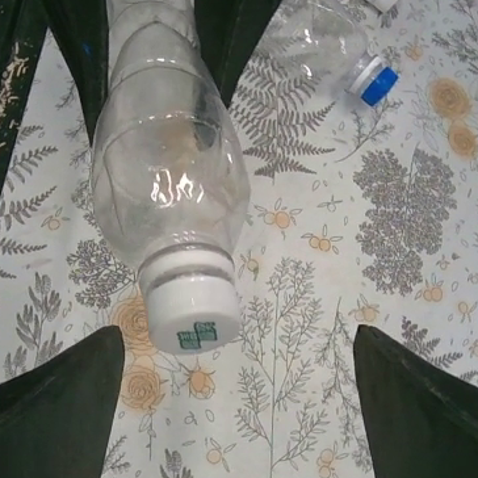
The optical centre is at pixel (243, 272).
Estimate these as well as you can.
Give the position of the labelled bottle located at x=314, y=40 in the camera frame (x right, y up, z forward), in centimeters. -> (6.0, 19.6, 43.2)
